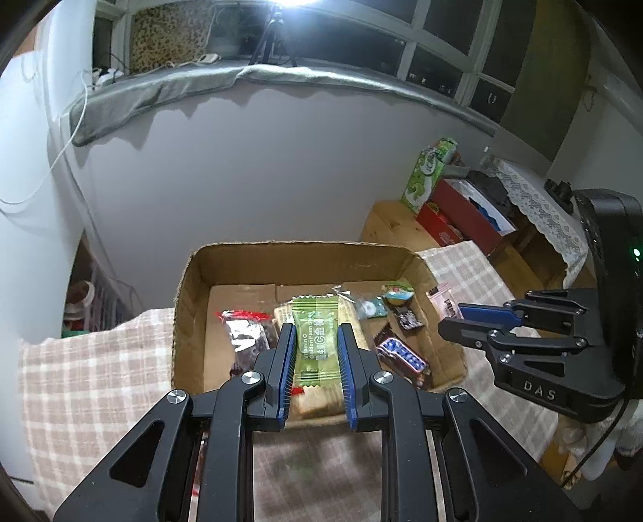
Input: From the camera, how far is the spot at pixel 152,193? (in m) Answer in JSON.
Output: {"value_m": 0.499}
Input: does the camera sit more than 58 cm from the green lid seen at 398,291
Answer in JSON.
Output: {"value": false}
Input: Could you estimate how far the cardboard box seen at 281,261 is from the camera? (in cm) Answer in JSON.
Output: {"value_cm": 26.3}
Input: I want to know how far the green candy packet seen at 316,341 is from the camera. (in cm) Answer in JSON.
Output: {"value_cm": 12.0}
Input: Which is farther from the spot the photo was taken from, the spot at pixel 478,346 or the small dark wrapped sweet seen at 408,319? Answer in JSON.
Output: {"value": "small dark wrapped sweet seen at 408,319"}
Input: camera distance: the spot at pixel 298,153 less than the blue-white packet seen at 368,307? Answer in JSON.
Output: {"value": false}
